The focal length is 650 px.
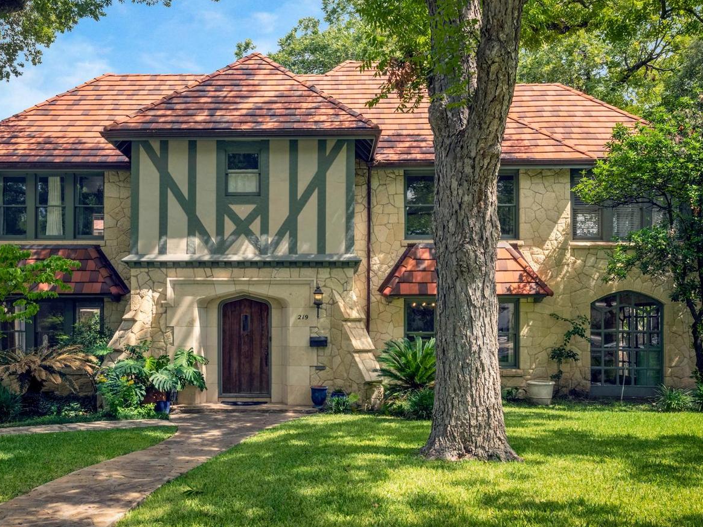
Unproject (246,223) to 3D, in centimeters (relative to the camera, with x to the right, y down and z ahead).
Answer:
(-225, -85, 1358)

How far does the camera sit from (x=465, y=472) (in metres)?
6.68

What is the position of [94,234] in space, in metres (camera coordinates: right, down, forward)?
(-6.12, -0.69, 14.93)

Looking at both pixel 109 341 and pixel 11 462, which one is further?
pixel 109 341

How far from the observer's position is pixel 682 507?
5.47m

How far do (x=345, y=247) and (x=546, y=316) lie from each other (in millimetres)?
5036

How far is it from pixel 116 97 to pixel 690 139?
13611 mm

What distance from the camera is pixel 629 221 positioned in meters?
15.6

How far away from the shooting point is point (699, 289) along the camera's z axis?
1377 centimetres

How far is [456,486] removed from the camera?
6.11m

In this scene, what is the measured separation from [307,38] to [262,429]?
70.3 ft

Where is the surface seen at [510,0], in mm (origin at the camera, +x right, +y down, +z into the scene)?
(1614, -2694, 6686)

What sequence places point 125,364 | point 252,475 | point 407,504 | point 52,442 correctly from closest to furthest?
point 407,504 < point 252,475 < point 52,442 < point 125,364

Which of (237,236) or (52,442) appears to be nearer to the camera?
(52,442)

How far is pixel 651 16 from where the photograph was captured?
499 inches

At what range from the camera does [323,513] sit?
17.6ft

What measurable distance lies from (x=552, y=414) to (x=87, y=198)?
11.2 metres

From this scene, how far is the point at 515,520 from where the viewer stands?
517 cm

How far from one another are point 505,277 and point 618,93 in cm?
1383

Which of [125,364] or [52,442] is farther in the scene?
[125,364]

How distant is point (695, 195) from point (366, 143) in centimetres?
654

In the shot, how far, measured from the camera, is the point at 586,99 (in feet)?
59.2

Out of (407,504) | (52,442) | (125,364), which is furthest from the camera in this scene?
(125,364)
